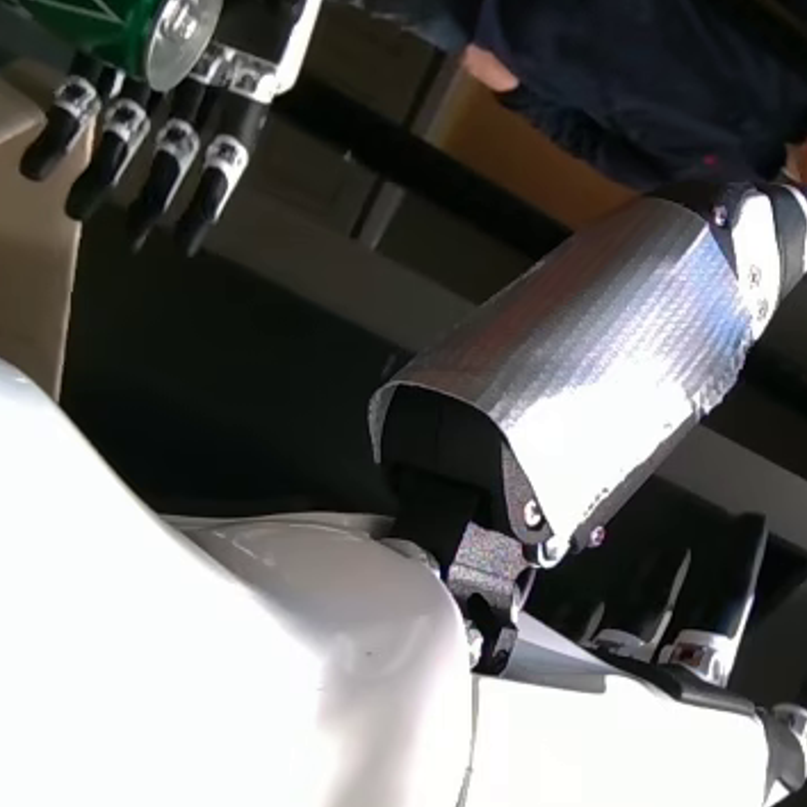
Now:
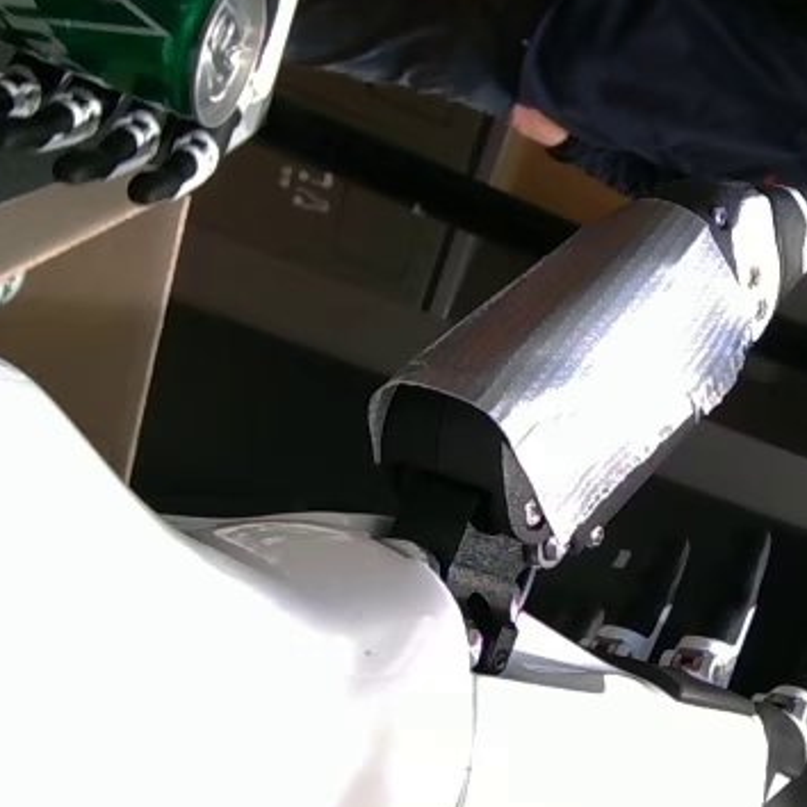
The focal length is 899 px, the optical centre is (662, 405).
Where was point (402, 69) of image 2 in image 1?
out of view
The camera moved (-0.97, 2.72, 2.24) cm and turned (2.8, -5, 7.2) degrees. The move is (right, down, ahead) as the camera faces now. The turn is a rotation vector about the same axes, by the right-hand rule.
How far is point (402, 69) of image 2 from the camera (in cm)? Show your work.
Match in image 1: out of view, so can't triangulate
Estimated depth ≈ 138.0 cm
